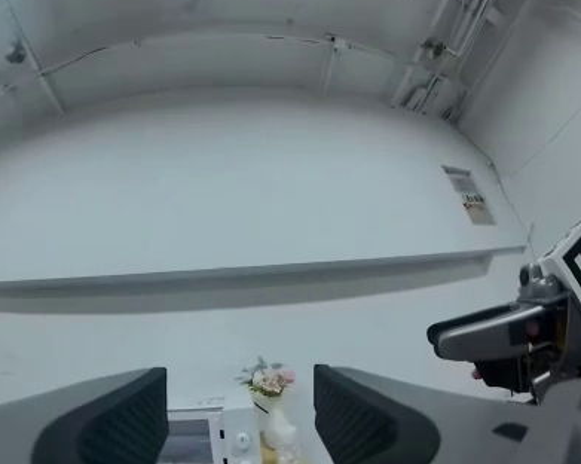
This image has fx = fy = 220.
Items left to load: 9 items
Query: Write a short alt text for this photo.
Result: A tilted wide-angle view from a gripper camera shows a tall white wall, a ceiling with pipes, and part of another robotic device at the right.
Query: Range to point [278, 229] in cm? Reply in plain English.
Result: Measured from the camera, point [278, 229] is 110 cm away.
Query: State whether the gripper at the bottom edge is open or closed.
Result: The gripper is open.
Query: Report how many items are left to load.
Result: 9 items
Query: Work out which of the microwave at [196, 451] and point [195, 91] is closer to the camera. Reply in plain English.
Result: In the depth comparison of the microwave at [196, 451] and point [195, 91], the closer one is the microwave at [196, 451].
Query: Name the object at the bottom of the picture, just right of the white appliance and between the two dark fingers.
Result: It is a pale vase holding a bunch of flowers.
